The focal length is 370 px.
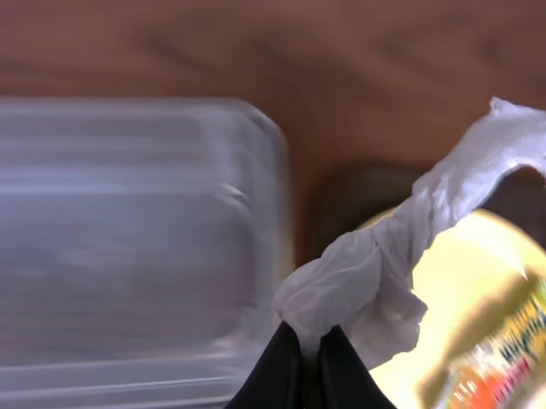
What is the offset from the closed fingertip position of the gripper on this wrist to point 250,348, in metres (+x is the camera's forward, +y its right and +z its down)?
(0.147, -0.021, 0.060)

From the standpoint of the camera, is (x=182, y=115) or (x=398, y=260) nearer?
(x=398, y=260)

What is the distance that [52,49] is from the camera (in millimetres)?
309

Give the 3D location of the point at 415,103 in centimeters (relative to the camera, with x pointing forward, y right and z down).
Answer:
(29.6, 11.8, -8.3)

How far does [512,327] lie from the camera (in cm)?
23.1

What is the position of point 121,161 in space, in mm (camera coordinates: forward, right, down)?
(280, -110, -31)

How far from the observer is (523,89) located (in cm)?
30.0

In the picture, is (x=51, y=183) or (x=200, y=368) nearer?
(x=200, y=368)

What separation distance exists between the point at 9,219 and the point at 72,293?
0.229 ft

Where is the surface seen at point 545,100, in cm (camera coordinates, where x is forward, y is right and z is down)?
(29.7, 23.5, -9.0)

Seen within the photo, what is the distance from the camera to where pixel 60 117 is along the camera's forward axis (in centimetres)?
29.1

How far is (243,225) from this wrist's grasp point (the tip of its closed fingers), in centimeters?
17.1

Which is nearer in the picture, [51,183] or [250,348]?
[250,348]

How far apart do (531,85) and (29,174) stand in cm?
40.7

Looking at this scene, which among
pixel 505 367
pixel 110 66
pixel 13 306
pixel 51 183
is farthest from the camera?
pixel 110 66

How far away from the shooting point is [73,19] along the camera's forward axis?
1.038 feet

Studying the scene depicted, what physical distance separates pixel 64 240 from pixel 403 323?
9.66 inches

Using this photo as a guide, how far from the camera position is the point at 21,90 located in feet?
0.978

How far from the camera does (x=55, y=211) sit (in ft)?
0.883

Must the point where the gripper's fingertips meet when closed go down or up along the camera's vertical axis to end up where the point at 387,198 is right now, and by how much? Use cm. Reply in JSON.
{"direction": "up", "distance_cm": 3.9}

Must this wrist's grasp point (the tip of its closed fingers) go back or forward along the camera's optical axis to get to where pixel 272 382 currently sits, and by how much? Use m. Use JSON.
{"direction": "back", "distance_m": 0.033}

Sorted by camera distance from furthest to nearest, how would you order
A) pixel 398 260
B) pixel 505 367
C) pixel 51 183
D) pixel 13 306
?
pixel 51 183 > pixel 13 306 > pixel 505 367 > pixel 398 260

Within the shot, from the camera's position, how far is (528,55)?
12.19 inches

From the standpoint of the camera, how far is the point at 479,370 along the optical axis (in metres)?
0.231

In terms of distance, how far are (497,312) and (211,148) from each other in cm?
23.9

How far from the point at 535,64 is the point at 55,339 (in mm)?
431

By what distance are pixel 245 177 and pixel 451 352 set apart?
0.188m
